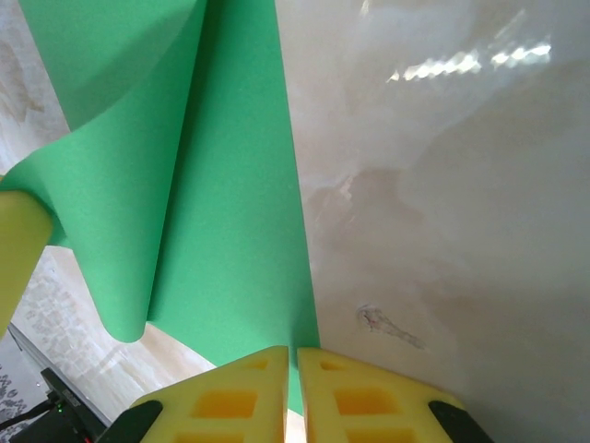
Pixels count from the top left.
1. am i right that the spot at (462, 103) is further from camera than the spot at (306, 245)
no
2. am i right that the spot at (83, 352) is further from camera than the sheet at (230, 212)
yes
3. Where along the depth axis is the spot at (285, 109), counting from the camera (cm)? Digits only.
6.3
4. In this picture, how far from the camera is the spot at (392, 334) (cm)? Digits only.
6.9
